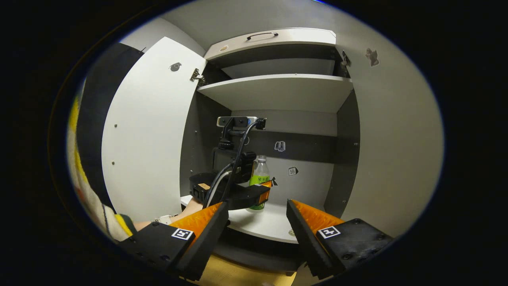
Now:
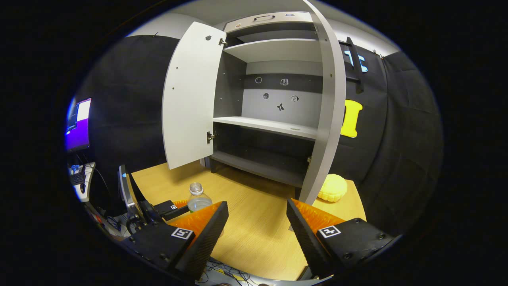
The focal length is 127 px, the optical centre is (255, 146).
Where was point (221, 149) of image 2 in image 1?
hidden
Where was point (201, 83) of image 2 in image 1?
[157, 151]
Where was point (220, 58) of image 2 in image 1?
[190, 105]
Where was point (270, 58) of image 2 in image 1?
[262, 107]
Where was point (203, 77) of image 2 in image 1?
[160, 140]
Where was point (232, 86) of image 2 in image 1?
[207, 150]
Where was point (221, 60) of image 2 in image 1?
[191, 108]
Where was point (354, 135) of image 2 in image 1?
hidden
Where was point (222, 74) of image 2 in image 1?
[192, 132]
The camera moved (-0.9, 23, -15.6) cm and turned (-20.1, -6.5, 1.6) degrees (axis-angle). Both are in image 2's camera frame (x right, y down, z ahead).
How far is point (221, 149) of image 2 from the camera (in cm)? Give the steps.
Same point in image 1: hidden, so can't triangulate
Depth by eye ≈ 70.0 cm
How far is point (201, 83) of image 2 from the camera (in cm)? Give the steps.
Same point in image 1: (157, 151)
Lens distortion: too large to triangulate
Depth by eye ≈ 45.4 cm
